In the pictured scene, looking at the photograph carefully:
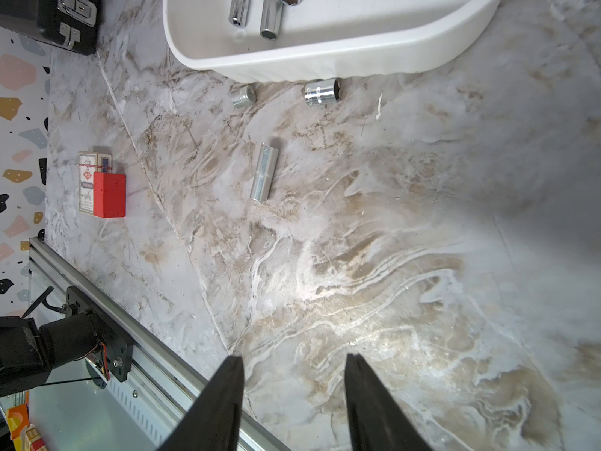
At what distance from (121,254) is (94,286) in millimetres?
117

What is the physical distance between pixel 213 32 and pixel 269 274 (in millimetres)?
226

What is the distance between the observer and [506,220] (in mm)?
164

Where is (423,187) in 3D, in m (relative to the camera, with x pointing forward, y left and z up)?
(0.185, -0.089, 0.026)

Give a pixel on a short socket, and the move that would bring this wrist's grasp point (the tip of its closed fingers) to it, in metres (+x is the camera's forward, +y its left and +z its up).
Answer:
(243, 96), offset (0.144, 0.053, 0.165)

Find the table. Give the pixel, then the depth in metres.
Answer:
(369,254), 0.206 metres

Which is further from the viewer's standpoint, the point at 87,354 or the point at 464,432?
the point at 87,354

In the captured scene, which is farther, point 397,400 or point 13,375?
point 13,375

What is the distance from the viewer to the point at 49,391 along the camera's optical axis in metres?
0.550

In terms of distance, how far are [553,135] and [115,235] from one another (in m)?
0.498

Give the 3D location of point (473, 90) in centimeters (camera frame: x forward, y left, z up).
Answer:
(16.8, -11.3, 8.3)

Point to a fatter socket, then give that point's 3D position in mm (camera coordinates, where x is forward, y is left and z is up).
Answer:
(320, 92), at (203, -16, 100)

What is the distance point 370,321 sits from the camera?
208 millimetres

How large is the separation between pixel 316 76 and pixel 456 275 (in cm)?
17.3

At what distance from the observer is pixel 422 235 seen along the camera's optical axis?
0.614ft

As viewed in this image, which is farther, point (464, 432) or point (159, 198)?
point (159, 198)

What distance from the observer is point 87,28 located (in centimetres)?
35.8

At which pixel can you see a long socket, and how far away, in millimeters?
[265,173], 233 millimeters

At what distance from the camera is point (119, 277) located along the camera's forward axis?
1.273 feet

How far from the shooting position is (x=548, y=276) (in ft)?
0.513

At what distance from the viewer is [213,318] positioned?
29.5 cm
